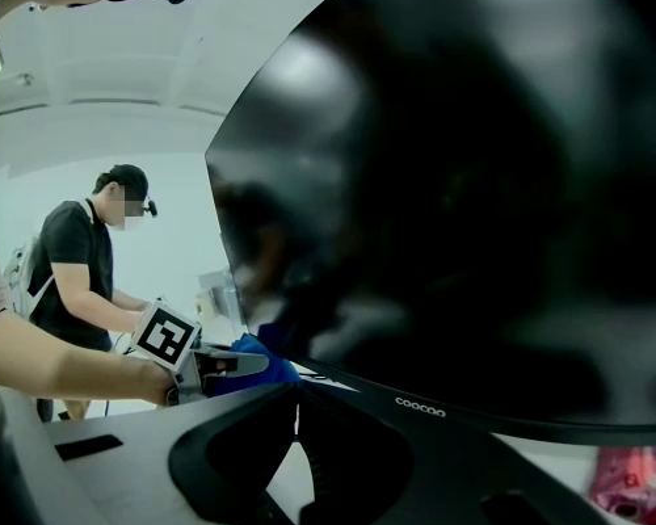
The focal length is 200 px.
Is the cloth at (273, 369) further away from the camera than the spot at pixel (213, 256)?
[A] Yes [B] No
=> [B]
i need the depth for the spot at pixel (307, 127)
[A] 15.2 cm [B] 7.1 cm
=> [A]
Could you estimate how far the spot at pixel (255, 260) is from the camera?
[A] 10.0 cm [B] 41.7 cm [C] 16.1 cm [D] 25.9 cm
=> [D]
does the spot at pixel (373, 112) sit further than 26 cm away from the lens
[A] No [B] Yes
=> [A]
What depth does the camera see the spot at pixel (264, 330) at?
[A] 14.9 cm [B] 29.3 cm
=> [B]
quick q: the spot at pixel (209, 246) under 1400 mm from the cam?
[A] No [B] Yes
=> [A]
